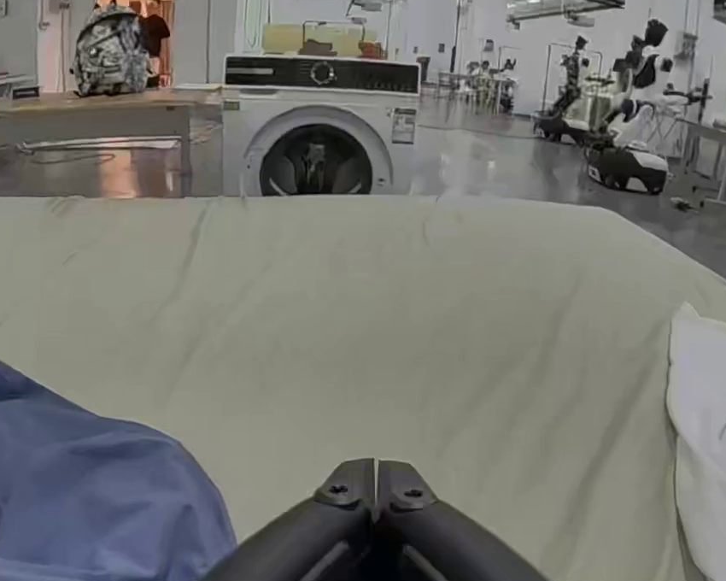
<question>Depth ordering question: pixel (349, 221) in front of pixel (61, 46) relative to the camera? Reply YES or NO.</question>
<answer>YES</answer>
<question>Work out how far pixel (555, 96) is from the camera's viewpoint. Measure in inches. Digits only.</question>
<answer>256.5</answer>
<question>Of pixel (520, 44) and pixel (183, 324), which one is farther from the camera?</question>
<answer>pixel (520, 44)</answer>
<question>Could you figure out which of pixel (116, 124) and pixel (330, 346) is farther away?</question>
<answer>pixel (116, 124)</answer>
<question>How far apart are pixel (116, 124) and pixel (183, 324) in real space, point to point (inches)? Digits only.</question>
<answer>38.3</answer>
